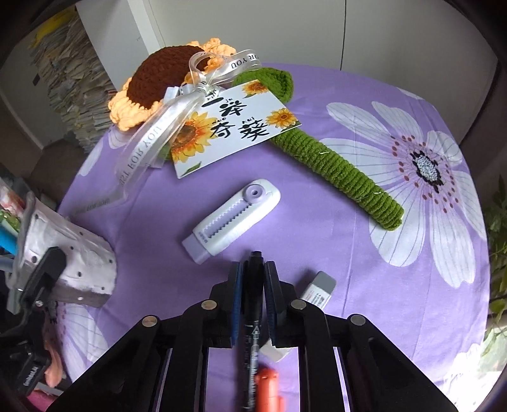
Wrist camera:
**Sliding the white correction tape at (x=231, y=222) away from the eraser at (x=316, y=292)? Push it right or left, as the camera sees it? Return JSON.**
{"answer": "left"}

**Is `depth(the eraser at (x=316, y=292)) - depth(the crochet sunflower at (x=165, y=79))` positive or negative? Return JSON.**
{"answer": "negative"}

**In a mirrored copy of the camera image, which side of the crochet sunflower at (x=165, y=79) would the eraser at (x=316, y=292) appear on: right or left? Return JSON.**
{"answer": "left"}

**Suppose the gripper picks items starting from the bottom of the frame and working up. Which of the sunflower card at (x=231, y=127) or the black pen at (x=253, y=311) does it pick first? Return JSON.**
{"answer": "the black pen"}

